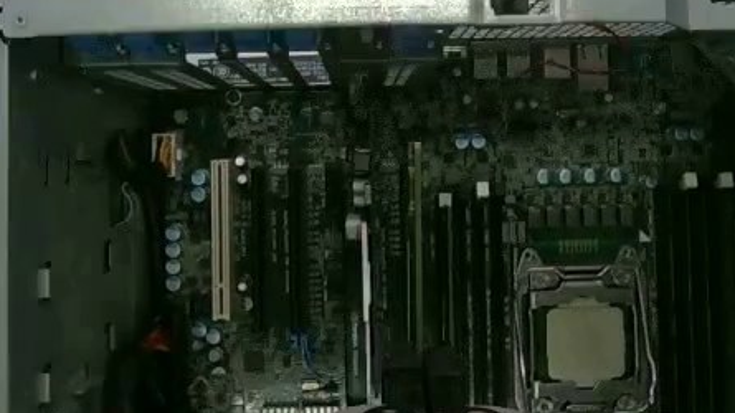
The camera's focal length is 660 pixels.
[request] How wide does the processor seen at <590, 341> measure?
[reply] About 0.044 m across.
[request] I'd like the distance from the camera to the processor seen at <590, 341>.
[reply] The processor seen at <590, 341> sits about 0.358 m away.
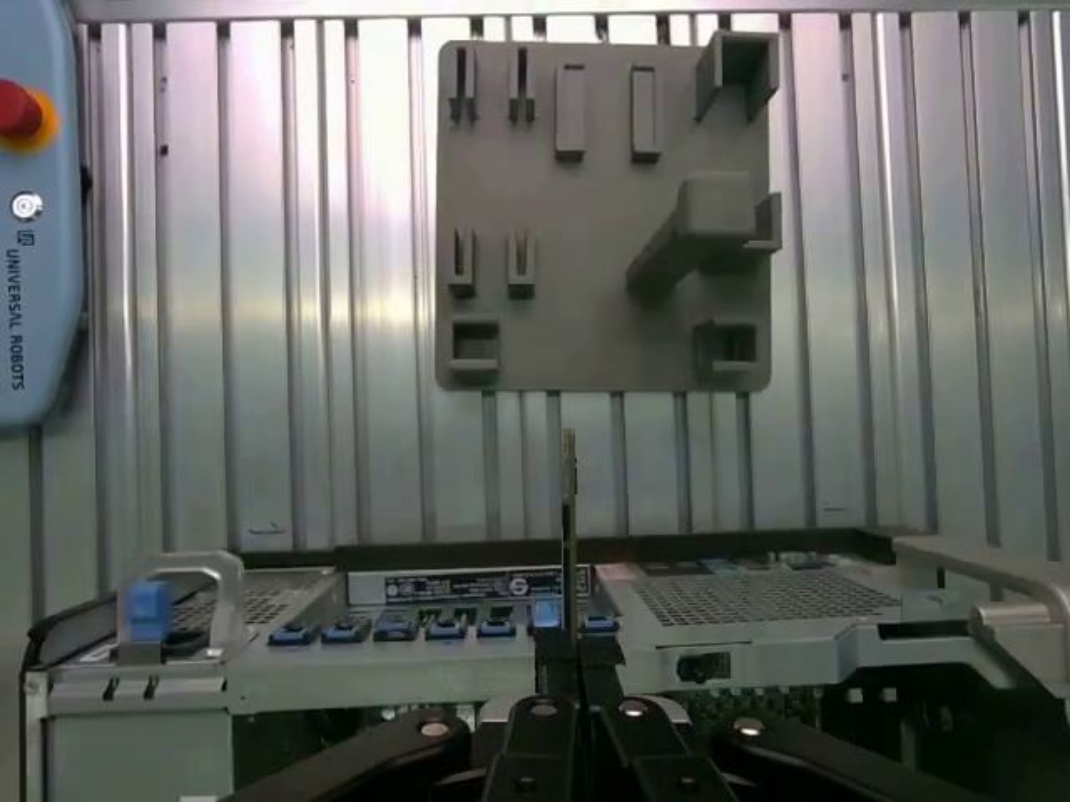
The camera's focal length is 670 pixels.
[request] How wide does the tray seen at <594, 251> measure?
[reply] About 0.203 m across.
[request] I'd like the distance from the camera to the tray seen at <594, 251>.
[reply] The tray seen at <594, 251> sits about 0.409 m away.
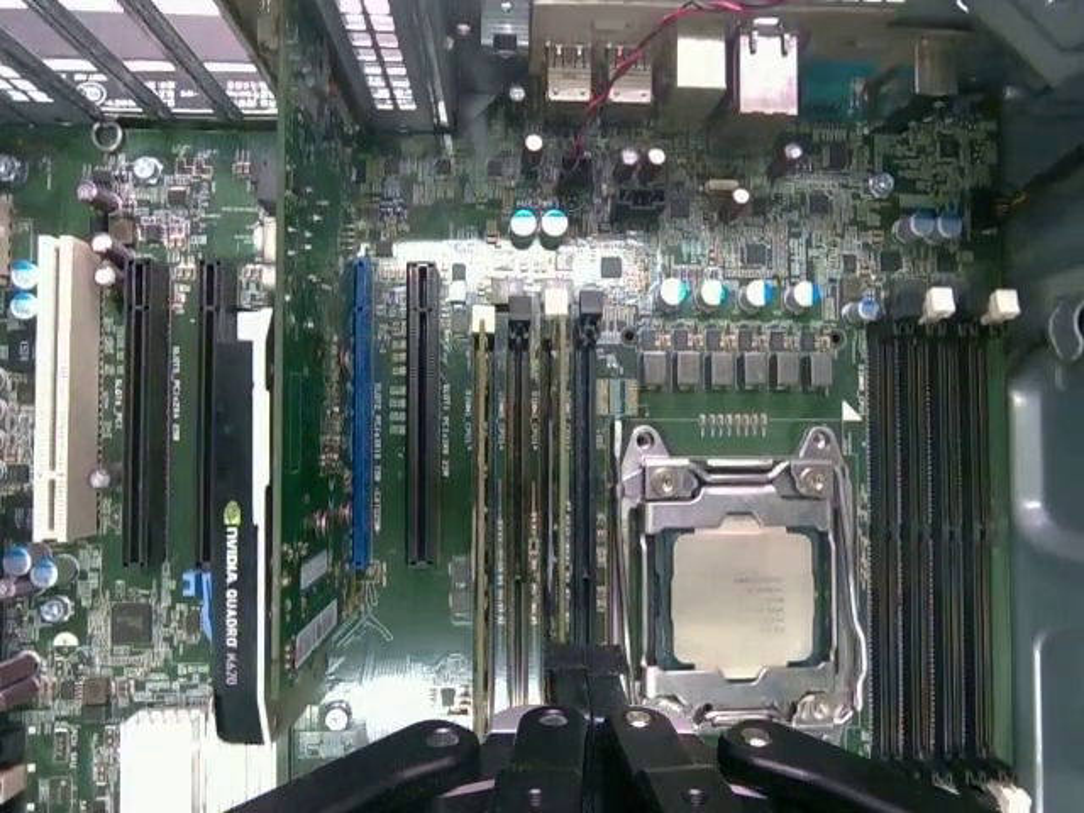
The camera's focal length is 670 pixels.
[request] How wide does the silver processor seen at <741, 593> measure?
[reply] About 0.044 m across.
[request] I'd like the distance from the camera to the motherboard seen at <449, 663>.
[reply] The motherboard seen at <449, 663> sits about 0.203 m away.
